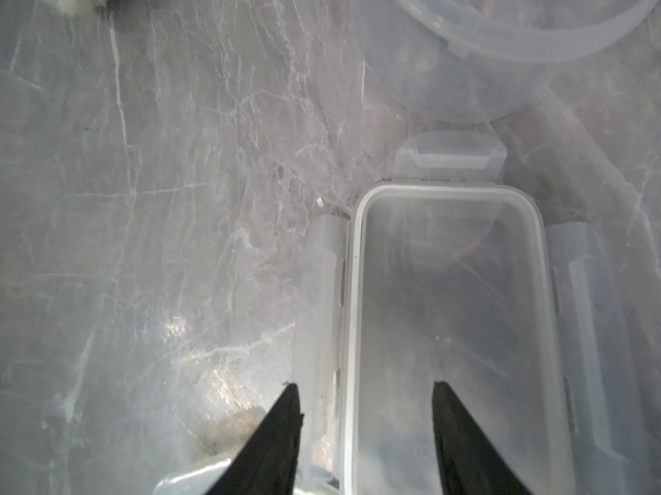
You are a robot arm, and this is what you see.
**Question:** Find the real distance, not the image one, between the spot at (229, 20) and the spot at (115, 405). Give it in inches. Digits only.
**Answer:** 8.8

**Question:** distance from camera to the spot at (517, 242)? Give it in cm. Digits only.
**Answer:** 17.1

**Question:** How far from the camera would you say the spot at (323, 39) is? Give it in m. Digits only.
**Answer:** 0.182

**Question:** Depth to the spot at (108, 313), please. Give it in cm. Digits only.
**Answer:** 17.0

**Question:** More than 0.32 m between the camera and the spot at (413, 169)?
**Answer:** nope

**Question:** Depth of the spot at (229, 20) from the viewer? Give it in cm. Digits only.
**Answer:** 18.3

